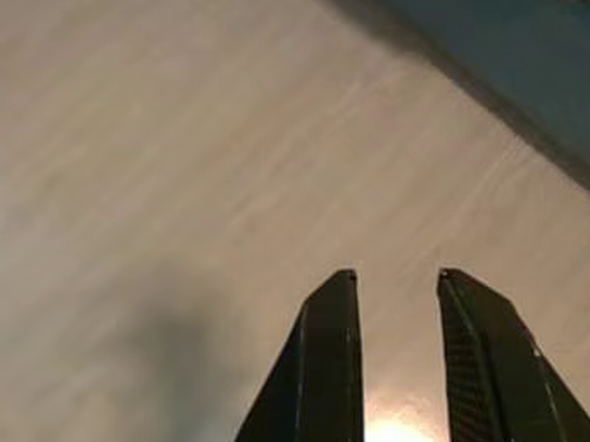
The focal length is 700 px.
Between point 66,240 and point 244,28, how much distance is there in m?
0.314

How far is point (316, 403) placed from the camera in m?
0.075

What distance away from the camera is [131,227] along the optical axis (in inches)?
28.71

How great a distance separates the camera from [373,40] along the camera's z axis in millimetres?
804

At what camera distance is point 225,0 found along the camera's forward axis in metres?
0.832

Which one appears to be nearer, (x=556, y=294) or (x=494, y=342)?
(x=494, y=342)

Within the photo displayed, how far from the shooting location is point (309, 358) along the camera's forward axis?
0.082 meters

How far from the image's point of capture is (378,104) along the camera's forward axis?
771 mm

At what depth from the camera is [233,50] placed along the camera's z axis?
810 mm

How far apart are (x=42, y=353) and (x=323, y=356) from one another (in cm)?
64.7

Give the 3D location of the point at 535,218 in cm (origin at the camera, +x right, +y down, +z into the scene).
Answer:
(25.2, -0.3, 71.4)

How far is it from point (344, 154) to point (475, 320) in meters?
0.665

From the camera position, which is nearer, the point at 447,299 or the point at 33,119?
the point at 447,299

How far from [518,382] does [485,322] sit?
0.041ft

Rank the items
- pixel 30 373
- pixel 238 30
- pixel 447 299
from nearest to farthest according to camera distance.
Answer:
pixel 447 299
pixel 30 373
pixel 238 30

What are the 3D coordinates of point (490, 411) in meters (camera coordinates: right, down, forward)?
(0.022, 0.021, 0.076)

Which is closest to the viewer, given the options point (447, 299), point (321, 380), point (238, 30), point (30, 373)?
point (321, 380)

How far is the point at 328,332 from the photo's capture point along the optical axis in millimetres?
88

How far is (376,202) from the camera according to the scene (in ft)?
2.382

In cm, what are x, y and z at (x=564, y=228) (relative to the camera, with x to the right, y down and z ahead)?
(28.1, 0.8, 70.9)

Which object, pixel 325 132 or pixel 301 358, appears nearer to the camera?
pixel 301 358

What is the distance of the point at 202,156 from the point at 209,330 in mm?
193

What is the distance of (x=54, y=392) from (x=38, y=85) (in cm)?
35.0
